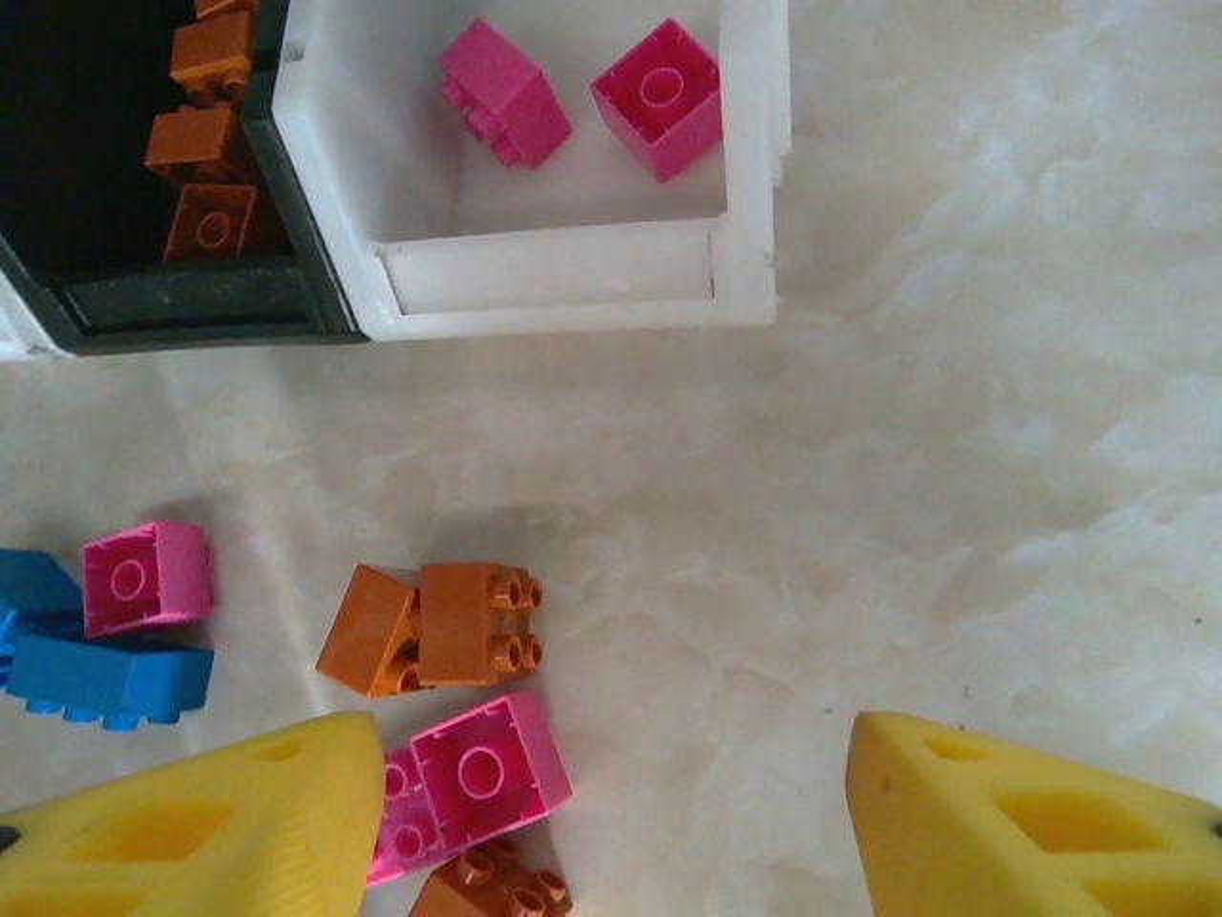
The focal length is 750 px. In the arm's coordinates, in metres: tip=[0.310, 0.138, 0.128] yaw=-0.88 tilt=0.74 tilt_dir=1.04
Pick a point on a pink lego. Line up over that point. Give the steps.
Pink lego: pixel (487, 767)
Where the gripper would land: (740, 695)
Offset right in the image ~ -0.064 m
Offset up in the image ~ -0.019 m
Image right, in the arm's axes = (cos(yaw), sin(yaw)) = (cos(-0.88), sin(-0.88)) = (0.637, -0.771)
Image up, in the arm's axes = (-sin(yaw), cos(yaw)) = (0.771, 0.637)
Move = offset right * image right + offset up * image up = -0.064 * (0.637, -0.771) + (-0.019) * (0.771, 0.637) = (-0.055, 0.037) m
Target = tip + move = (0.310, 0.138) + (-0.055, 0.037) = (0.255, 0.175) m
Length of the move = sqrt((-0.055)**2 + 0.037**2) = 0.066 m
Lined up already (within 0.02 m)? 0.066 >= 0.02, so no
